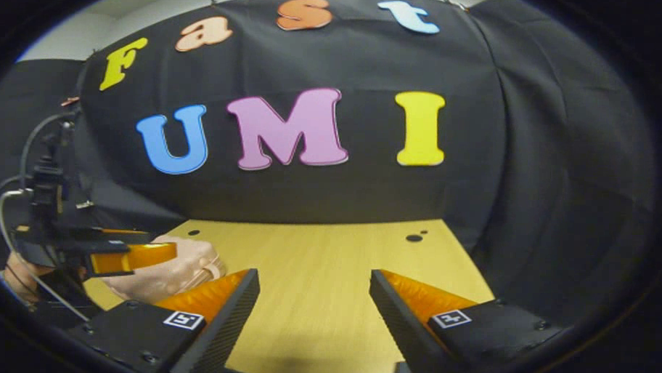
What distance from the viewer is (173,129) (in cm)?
57.7

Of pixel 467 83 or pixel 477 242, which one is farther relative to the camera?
pixel 477 242

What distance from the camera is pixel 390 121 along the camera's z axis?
1.923 feet

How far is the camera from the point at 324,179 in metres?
0.68

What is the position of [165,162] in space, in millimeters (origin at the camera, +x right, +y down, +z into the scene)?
(-606, -115, 631)

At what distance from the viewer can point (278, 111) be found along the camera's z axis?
573 mm

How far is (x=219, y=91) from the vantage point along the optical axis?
1.754 ft

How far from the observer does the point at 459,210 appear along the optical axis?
724mm

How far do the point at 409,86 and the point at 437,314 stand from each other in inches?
24.48

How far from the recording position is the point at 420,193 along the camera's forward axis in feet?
2.29

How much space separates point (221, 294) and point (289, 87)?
58.6cm

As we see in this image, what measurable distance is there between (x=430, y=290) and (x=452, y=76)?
683 mm

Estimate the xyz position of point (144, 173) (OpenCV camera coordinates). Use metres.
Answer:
(-0.743, -0.078, 0.631)

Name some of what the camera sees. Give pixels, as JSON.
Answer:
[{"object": "suitcase", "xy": [173, 273]}]

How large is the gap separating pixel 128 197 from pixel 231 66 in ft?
2.40

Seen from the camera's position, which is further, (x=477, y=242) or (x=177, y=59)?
(x=477, y=242)

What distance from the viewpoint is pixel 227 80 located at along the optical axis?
0.52 meters

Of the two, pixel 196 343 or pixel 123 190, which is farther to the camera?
pixel 123 190
